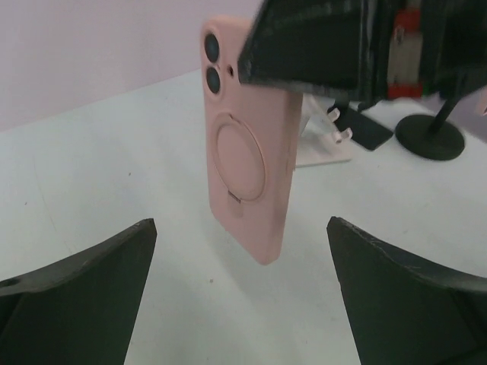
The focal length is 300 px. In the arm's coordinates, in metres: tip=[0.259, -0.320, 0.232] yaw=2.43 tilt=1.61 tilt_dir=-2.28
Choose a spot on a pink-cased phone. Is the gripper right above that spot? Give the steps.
Pink-cased phone: pixel (253, 121)
Where the gripper would land: (243, 340)
Gap right in the image ≈ 0.005 m
Gap up in the image ≈ 0.040 m
Image right, in the arm's axes = (cos(yaw), sin(yaw)) = (cos(2.43), sin(2.43)) = (-0.757, 0.653)
Image up, in the arm's axes = (-sin(yaw), cos(yaw)) = (-0.653, -0.757)
Move = gap right * image right + gap up * image up = 0.005 * (-0.757, 0.653) + 0.040 * (-0.653, -0.757) = (-0.030, -0.027) m
Goal = tip + move = (0.259, -0.320) + (-0.030, -0.027) = (0.229, -0.347) m
Length of the move = sqrt((-0.030)^2 + (-0.027)^2) = 0.040 m
Lined up (within 0.02 m)? 0.040 >= 0.02, so no
